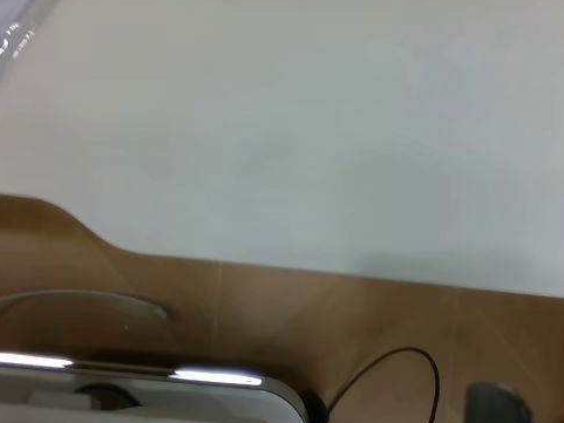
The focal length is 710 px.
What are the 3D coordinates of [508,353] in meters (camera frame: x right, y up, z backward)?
(0.341, -0.214, -1.061)

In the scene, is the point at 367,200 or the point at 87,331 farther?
the point at 87,331

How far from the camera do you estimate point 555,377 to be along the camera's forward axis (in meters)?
1.057

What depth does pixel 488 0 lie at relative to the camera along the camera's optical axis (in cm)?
40.5

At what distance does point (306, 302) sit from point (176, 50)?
2.323ft

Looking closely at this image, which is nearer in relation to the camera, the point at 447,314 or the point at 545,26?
the point at 545,26

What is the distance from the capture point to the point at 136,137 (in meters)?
0.415

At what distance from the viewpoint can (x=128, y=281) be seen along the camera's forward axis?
1090mm

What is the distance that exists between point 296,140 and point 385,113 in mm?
53

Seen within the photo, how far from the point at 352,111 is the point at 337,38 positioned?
43 mm

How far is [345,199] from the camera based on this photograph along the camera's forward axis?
1.336 ft

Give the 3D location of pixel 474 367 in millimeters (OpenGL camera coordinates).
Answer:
(290, -236, -1063)

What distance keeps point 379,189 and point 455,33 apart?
0.321 feet

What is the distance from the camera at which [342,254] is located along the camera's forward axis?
1.334ft

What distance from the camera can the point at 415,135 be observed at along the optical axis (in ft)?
1.333

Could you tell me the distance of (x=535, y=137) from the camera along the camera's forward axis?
1.321 feet

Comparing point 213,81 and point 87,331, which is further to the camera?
point 87,331

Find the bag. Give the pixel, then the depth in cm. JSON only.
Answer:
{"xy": [0, 31], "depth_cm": 42.0}
